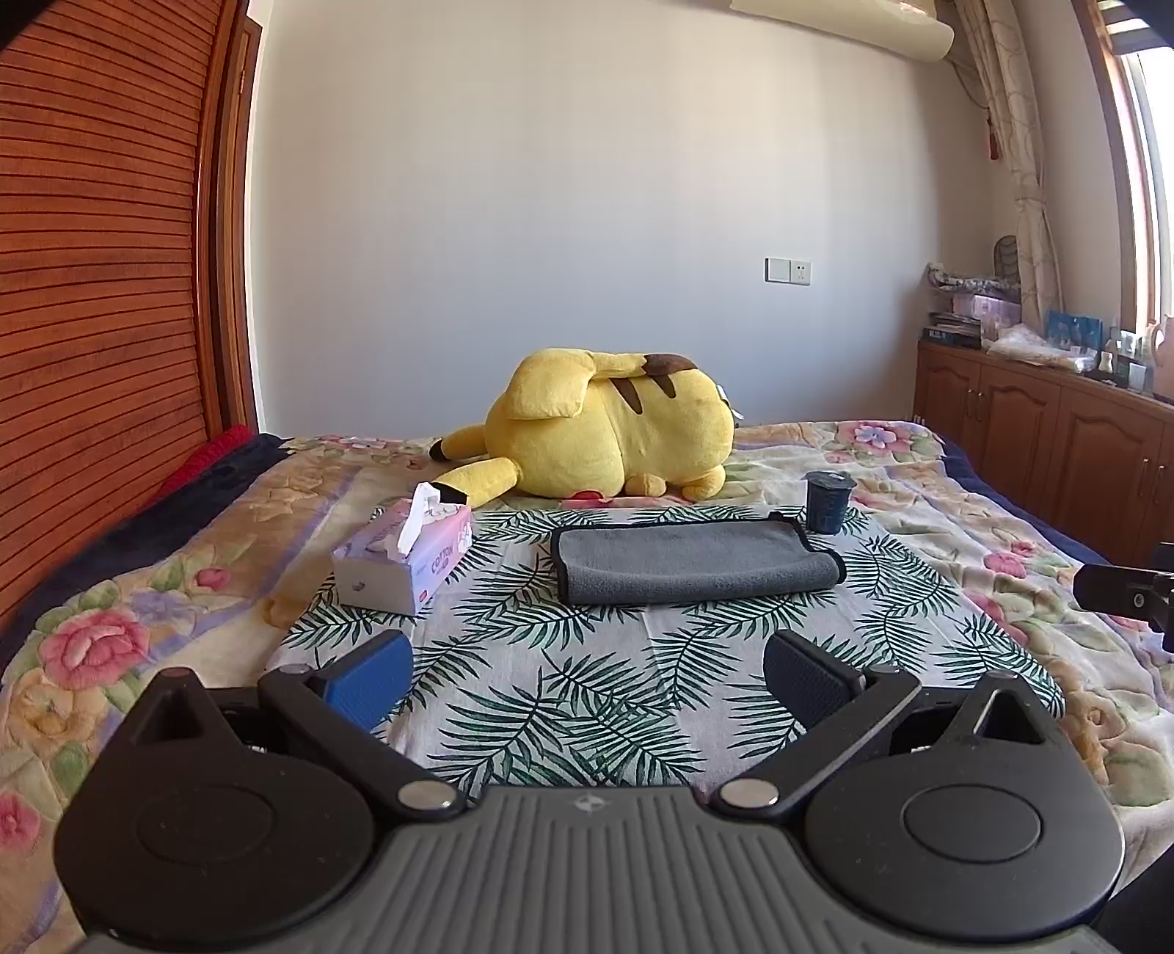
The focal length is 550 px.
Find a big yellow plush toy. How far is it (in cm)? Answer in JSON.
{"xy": [637, 425], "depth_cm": 78.5}
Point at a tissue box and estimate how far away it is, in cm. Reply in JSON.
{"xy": [368, 577], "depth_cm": 45.2}
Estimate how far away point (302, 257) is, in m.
1.52
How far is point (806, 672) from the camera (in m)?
0.11
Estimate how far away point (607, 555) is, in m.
0.56
